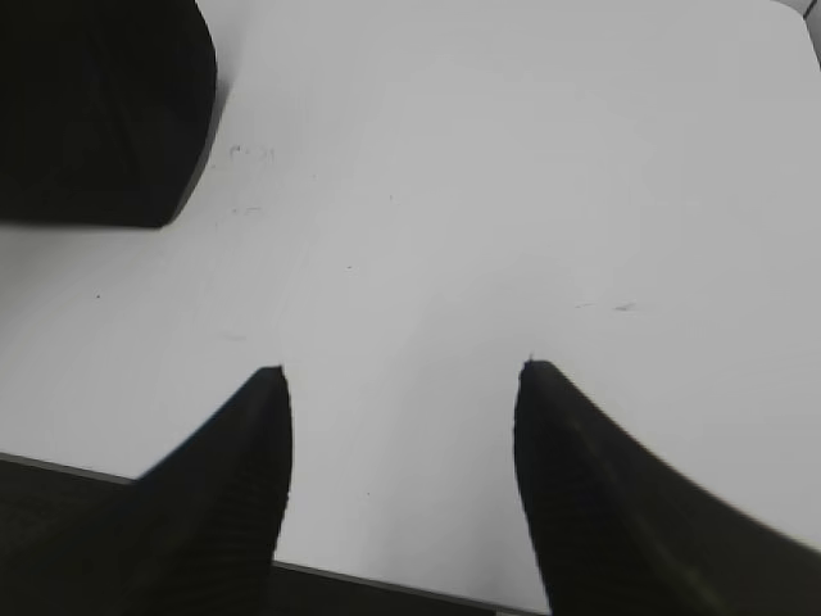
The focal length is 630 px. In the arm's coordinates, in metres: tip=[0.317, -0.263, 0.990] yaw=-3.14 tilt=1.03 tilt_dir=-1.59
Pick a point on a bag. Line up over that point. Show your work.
Bag: at (90, 117)
Spot straight below the gripper: (385, 596)
Offset right in the image ~ -0.148 m
Offset up in the image ~ 0.199 m
Image right, in the arm's axes = (cos(yaw), sin(yaw)) = (cos(-3.14), sin(-3.14)) = (-1.000, -0.002)
Image up, in the arm's axes = (-sin(yaw), cos(yaw)) = (0.002, -1.000)
Move = offset right * image right + offset up * image up = -0.148 * (-1.000, -0.002) + 0.199 * (0.002, -1.000) = (0.148, -0.199) m
Target = tip + move = (0.317, -0.263) + (0.148, -0.199) = (0.465, -0.462) m
Distance to move = sqrt(0.148**2 + (-0.199)**2) = 0.248 m
Already lined up (within 0.02 m)? 0.248 >= 0.02, so no
